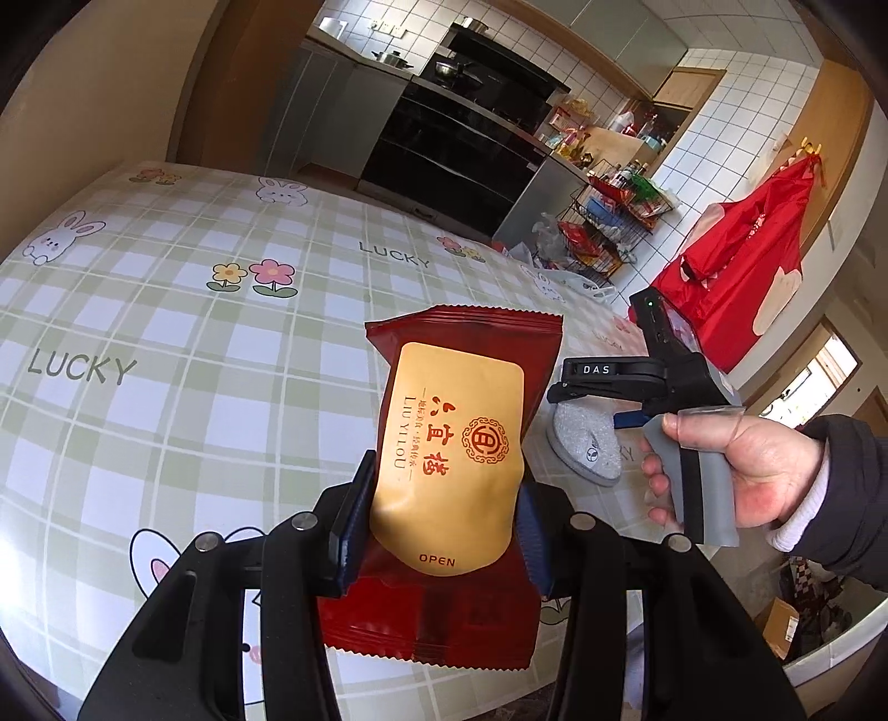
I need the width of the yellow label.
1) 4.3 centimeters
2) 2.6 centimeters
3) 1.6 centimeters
1
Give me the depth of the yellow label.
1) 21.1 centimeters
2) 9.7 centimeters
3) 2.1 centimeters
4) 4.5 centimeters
2
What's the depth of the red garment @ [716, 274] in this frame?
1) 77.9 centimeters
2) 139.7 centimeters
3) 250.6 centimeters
1
